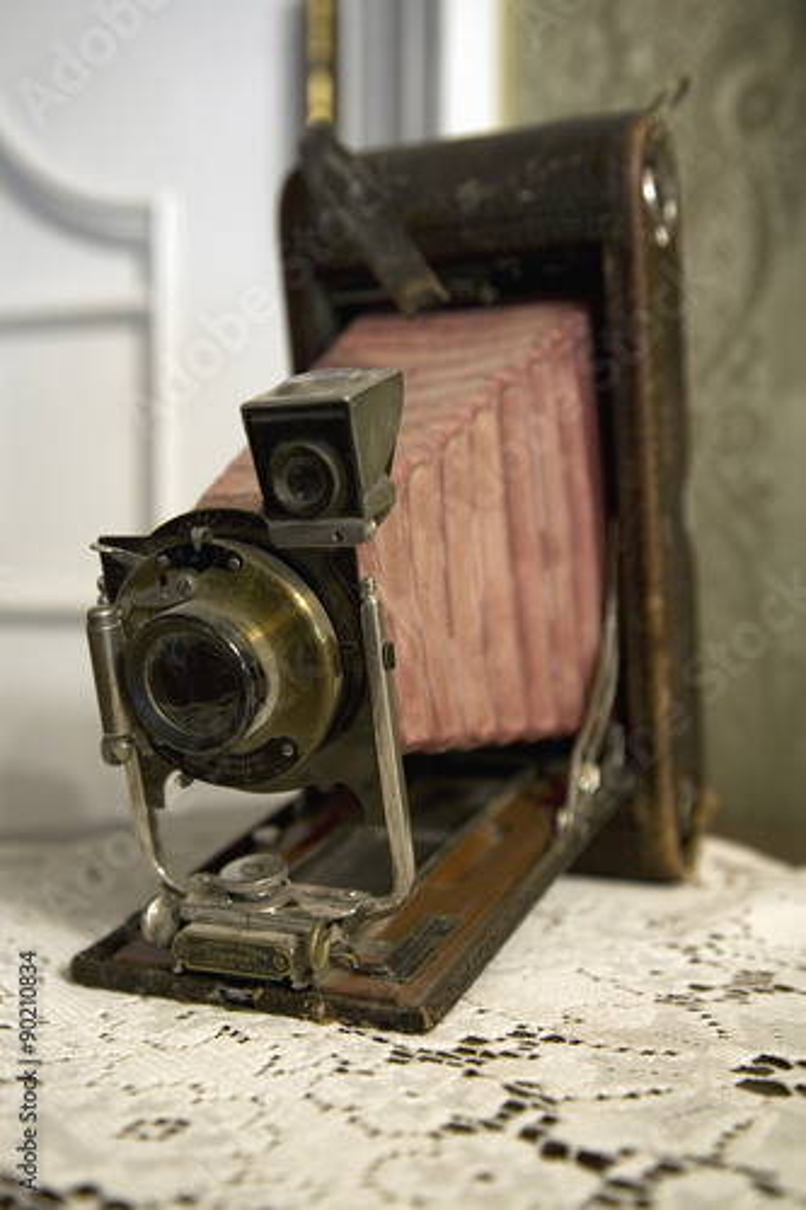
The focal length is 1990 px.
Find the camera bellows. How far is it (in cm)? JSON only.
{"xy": [482, 519], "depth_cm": 54.5}
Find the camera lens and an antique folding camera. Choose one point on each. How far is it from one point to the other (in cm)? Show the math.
Camera lens: pixel (194, 683), depth ≈ 45.7 cm
Antique folding camera: pixel (458, 572), depth ≈ 53.2 cm
Difference in the image plane ≈ 6.8 cm
Depth difference = 53.2 - 45.7 = 7.5 cm
Distance = sqrt(difference in the image plane^2 + depth difference^2) = sqrt(6.8^2 + 7.5^2) = 10.1 cm
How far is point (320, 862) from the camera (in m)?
0.531
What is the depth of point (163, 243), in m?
0.757
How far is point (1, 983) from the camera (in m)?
0.488
